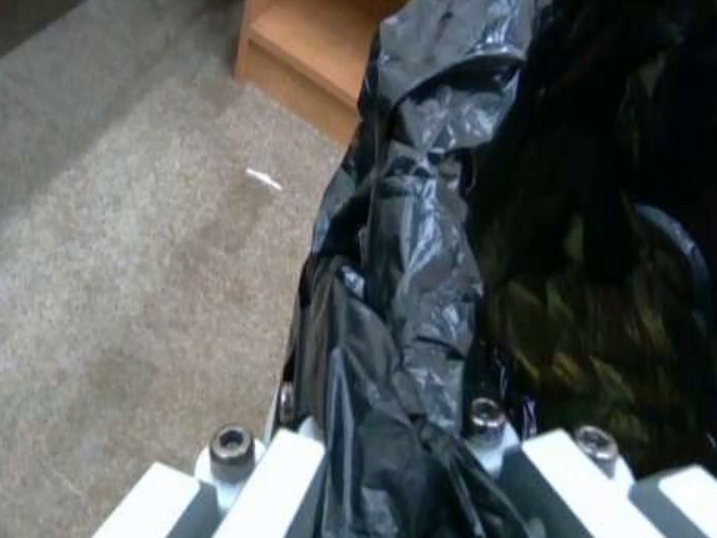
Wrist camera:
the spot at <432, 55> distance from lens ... 14 cm
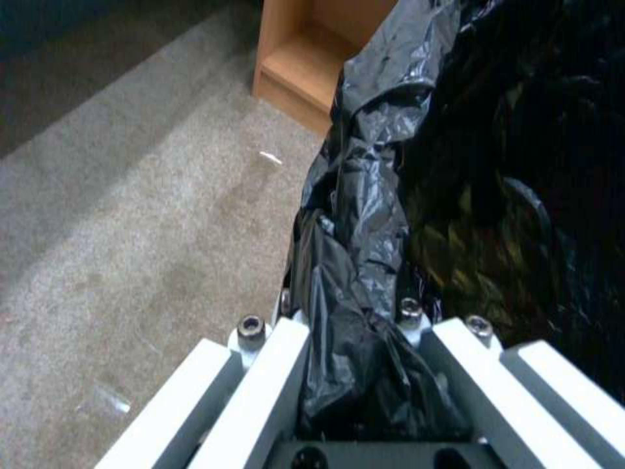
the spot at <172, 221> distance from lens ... 52 cm
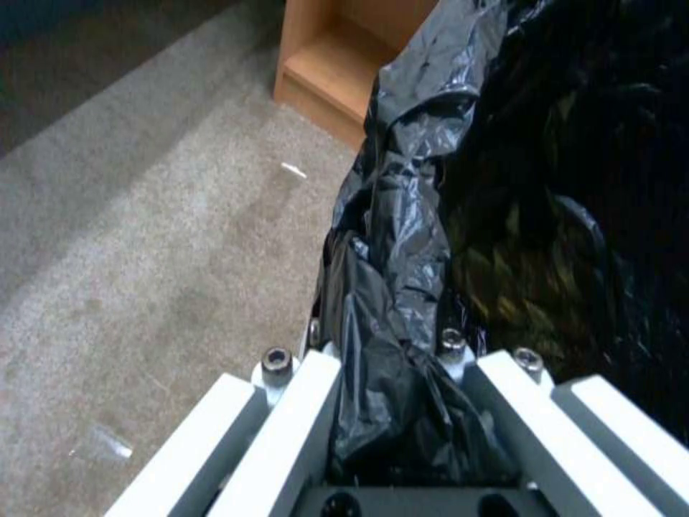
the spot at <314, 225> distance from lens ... 60 cm
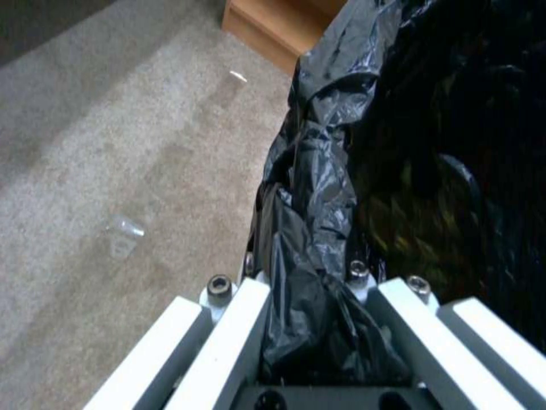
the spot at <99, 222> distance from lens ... 43 cm
